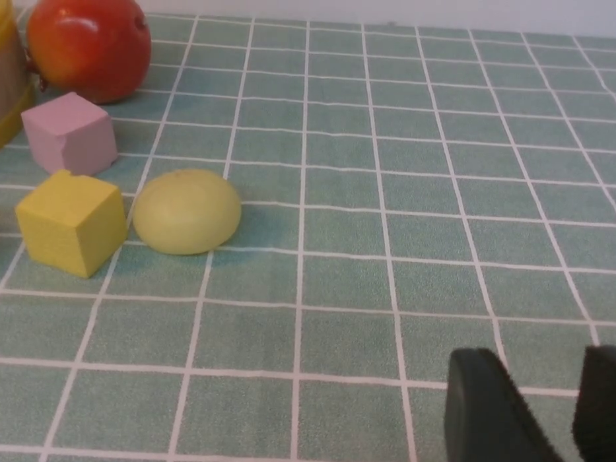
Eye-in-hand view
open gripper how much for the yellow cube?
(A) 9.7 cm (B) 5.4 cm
B

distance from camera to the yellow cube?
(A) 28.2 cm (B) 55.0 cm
A

